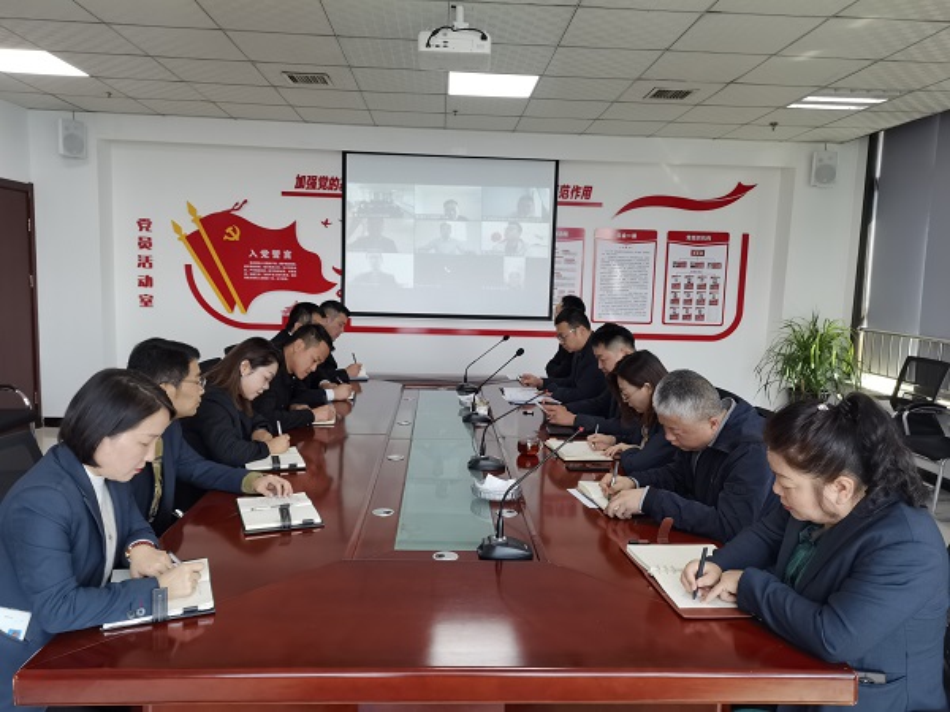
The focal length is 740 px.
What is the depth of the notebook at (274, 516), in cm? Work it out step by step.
Edges: (240, 517), (316, 509)
Actual size across the view: about 21.8 cm
Apparent size = sqrt((316 - 240)^2 + (517 - 509)^2) = 76 px
Depth = focal length * actual size / apparent size = 740 * 21.8 / 76 = 212.3 cm
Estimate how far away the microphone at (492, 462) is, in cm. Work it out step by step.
Edges: (534, 398), (469, 470)
Actual size across the view: about 35.3 cm
Apparent size = sqrt((534 - 469)^2 + (470 - 398)^2) = 97 px
Depth = focal length * actual size / apparent size = 740 * 35.3 / 97 = 269.3 cm
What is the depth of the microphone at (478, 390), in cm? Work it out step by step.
Edges: (517, 348), (481, 421)
Actual size across the view: about 38.4 cm
Apparent size = sqrt((517 - 481)^2 + (421 - 348)^2) = 81 px
Depth = focal length * actual size / apparent size = 740 * 38.4 / 81 = 350.8 cm
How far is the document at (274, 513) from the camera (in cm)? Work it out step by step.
Edges: (240, 517), (316, 509)
Actual size across the view: about 21.8 cm
Apparent size = sqrt((316 - 240)^2 + (517 - 509)^2) = 76 px
Depth = focal length * actual size / apparent size = 740 * 21.8 / 76 = 212.3 cm
